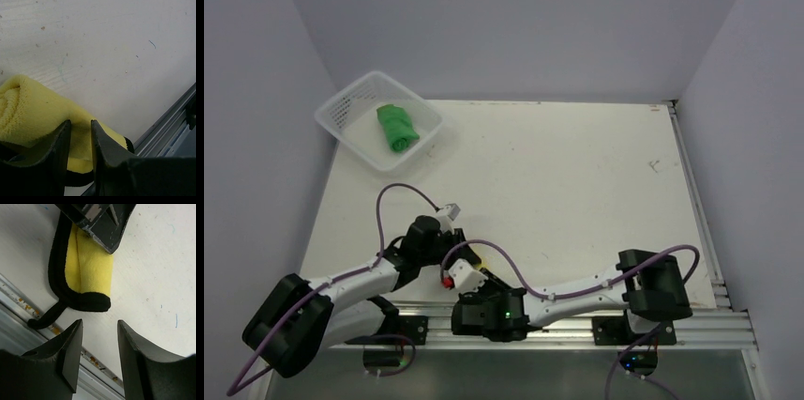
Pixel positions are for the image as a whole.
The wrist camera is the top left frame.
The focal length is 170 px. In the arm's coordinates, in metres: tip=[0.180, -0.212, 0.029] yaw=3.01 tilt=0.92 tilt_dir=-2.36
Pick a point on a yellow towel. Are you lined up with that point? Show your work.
Yellow towel: at (31, 119)
Spot straight below the gripper: (78, 120)
Error right in the picture: about -0.046 m
Error up in the picture: about 0.013 m
Picture right, in the arm's axes = (cos(yaw), sin(yaw)) = (cos(3.01), sin(3.01)) = (-0.991, 0.131)
Picture up, in the arm's axes = (-sin(yaw), cos(yaw)) = (-0.131, -0.991)
Move = error right * picture right + error up * picture up = -0.046 * (-0.991, 0.131) + 0.013 * (-0.131, -0.991) = (0.044, -0.019) m
Target = tip + move = (0.180, -0.212) + (0.044, -0.019) = (0.224, -0.231) m
Length of the move = sqrt(0.044^2 + (-0.019)^2) = 0.048 m
Lined up (within 0.02 m)? 0.048 >= 0.02, so no
